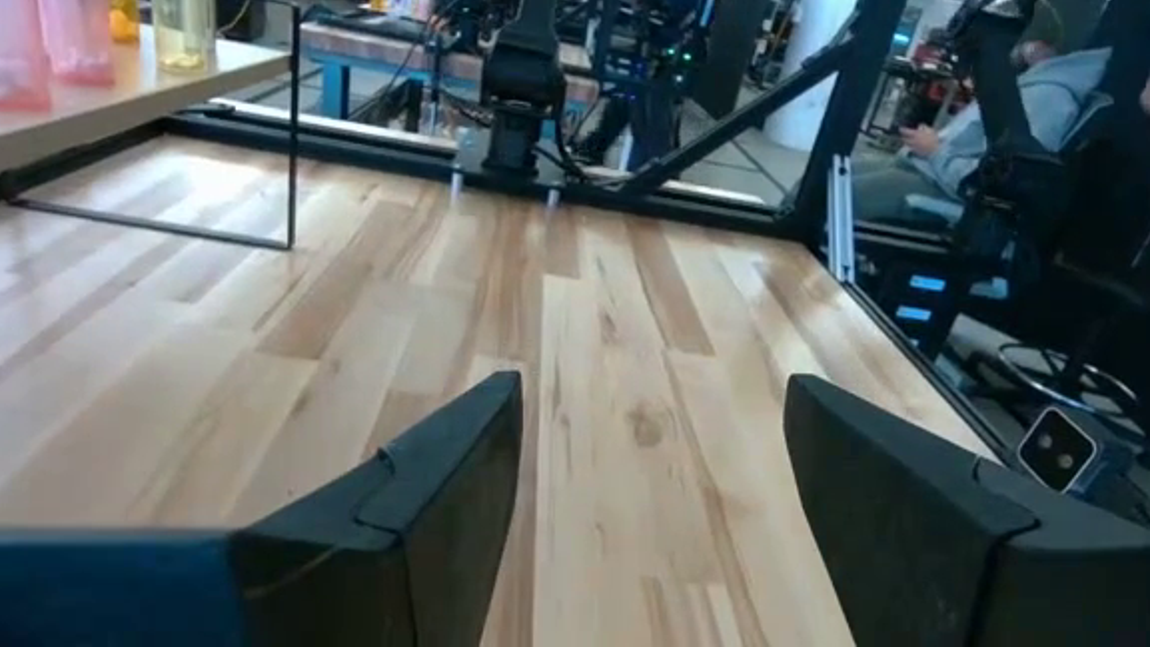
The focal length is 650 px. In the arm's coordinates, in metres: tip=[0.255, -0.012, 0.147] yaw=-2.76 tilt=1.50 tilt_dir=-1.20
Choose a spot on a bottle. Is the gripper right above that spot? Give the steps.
Bottle: pixel (6, 68)
Spot straight below the gripper: below the image
Gap right in the image ≈ -0.230 m
Gap up in the image ≈ 0.151 m
Image right, in the arm's axes = (cos(yaw), sin(yaw)) = (cos(-2.76), sin(-2.76)) = (-0.928, -0.372)
Image up, in the arm's axes = (-sin(yaw), cos(yaw)) = (0.372, -0.928)
Move = gap right × image right + gap up × image up = -0.230 × (-0.928, -0.372) + 0.151 × (0.372, -0.928) = (0.270, -0.055) m
Target = tip + move = (0.255, -0.012) + (0.270, -0.055) = (0.525, -0.067) m
Length of the move = √(0.270² + (-0.055)²) = 0.276 m
Lined up (within 0.02 m)? 0.276 ≥ 0.02, so no
